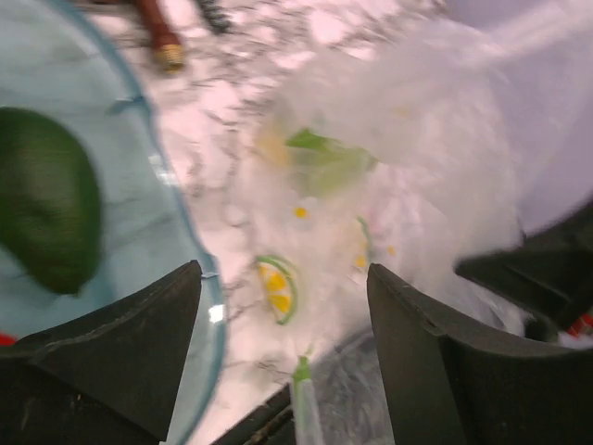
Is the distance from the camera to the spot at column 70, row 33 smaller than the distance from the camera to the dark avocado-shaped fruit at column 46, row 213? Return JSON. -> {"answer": false}
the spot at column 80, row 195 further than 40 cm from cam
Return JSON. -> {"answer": false}
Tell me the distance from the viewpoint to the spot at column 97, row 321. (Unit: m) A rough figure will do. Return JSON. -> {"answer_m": 0.09}
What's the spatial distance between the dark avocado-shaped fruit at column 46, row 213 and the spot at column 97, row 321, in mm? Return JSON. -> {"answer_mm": 121}
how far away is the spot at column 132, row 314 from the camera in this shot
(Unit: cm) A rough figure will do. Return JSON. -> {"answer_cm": 9}
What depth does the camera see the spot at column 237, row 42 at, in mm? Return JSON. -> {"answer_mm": 338}
